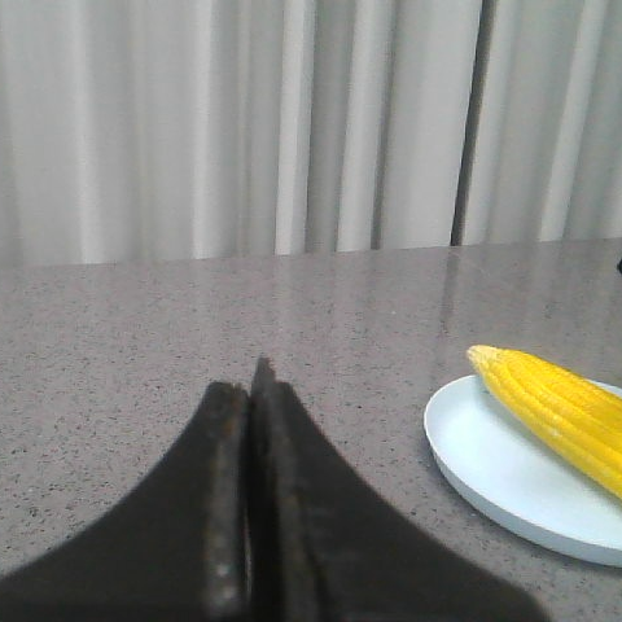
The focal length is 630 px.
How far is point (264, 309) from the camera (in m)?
0.636
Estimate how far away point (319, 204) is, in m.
0.821
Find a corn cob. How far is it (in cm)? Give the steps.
Position in the image: (601, 433)
Edges: (557, 452), (603, 389)
Apparent span = √((603 − 557)² + (452 − 389)²) = 78 px
Actual span ≈ 5.1 cm
Distance = focal length × actual span ÷ apparent span = 630 × 5.1 ÷ 78 = 41.2 cm
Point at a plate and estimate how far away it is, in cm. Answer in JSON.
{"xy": [512, 478], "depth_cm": 38.8}
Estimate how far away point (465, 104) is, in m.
0.805
